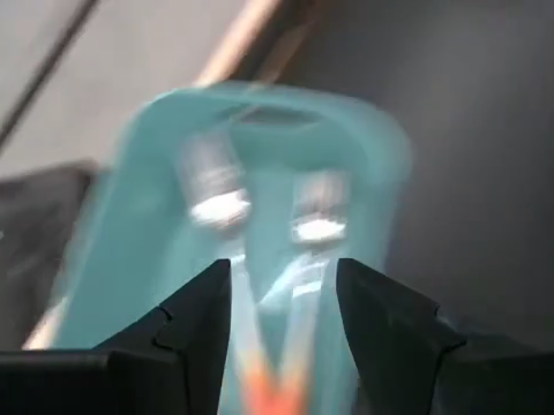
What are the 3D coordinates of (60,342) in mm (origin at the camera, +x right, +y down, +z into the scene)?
(-111, 69, 181)

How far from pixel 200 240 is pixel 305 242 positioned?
7.2 centimetres

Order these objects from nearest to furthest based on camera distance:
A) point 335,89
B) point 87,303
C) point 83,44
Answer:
point 87,303 < point 335,89 < point 83,44

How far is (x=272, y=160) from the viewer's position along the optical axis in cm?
24.6

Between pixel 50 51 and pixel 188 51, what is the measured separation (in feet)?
2.08

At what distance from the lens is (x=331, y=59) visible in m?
0.28

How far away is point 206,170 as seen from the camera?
0.787 feet

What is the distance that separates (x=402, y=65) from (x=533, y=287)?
6.45 inches

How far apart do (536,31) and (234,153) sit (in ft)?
0.70

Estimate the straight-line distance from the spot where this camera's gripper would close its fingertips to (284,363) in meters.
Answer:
0.13

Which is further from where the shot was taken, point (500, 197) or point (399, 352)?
point (500, 197)

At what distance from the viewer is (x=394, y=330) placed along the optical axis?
7.4cm

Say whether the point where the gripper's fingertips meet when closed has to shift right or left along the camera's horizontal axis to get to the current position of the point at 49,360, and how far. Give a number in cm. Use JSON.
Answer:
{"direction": "left", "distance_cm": 2.4}

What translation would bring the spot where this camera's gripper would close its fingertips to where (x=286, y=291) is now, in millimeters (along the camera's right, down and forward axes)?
(3, 31, 119)

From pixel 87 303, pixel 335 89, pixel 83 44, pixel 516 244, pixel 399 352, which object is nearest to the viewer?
pixel 399 352

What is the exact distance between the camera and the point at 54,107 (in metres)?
1.39

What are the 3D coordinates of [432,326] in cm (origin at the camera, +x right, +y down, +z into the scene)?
(2.7, 2.1, 6.7)

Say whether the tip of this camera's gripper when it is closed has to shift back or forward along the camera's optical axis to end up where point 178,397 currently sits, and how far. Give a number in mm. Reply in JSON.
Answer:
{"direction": "back", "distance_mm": 56}

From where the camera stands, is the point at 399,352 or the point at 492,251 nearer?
the point at 399,352

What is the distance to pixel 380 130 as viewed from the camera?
0.853 feet

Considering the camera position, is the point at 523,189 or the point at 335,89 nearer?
the point at 523,189

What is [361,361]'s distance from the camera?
0.294ft

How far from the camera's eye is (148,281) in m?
0.24

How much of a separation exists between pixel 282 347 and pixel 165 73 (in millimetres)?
1297

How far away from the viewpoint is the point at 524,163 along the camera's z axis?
23.8cm

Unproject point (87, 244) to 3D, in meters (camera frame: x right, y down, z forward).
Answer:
(-0.100, 0.020, 0.190)
